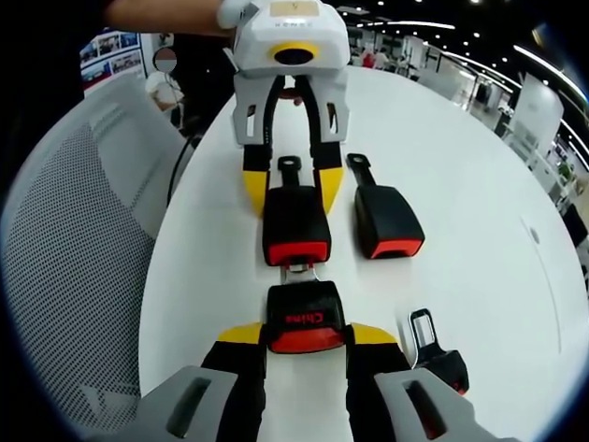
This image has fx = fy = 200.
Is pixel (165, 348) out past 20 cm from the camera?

no

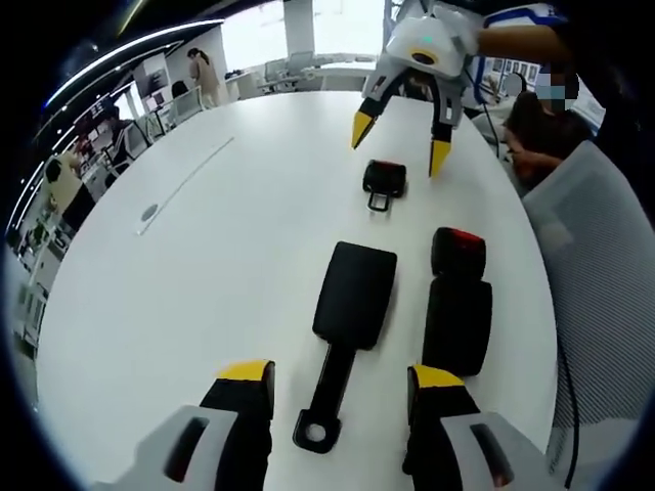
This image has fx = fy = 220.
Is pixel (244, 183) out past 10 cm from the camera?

yes

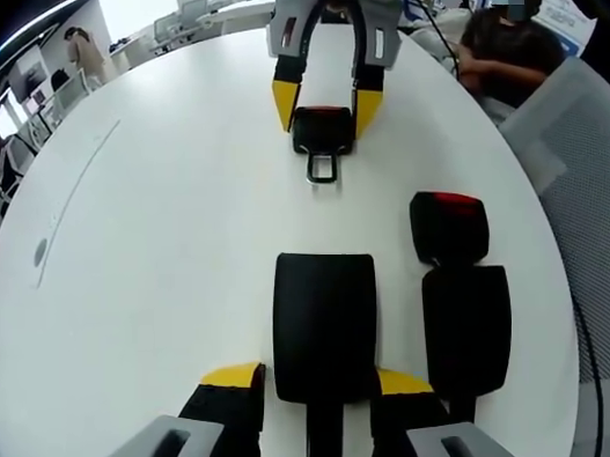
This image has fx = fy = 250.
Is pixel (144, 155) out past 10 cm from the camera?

yes

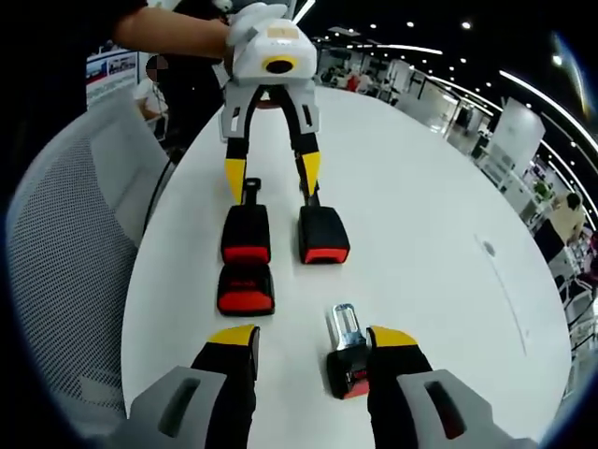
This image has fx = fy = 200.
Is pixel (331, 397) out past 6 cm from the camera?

yes

